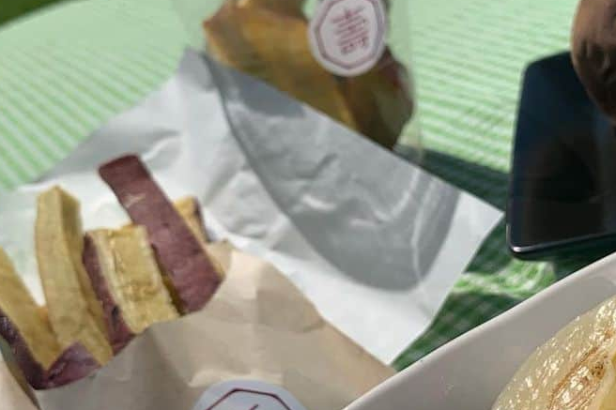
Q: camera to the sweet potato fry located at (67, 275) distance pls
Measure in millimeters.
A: 446 millimeters
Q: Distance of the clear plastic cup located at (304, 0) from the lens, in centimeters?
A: 49.4 centimeters
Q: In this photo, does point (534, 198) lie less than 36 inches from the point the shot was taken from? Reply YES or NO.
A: YES
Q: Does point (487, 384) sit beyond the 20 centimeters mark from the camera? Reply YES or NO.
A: YES
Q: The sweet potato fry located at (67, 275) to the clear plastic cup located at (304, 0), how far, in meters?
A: 0.126 meters
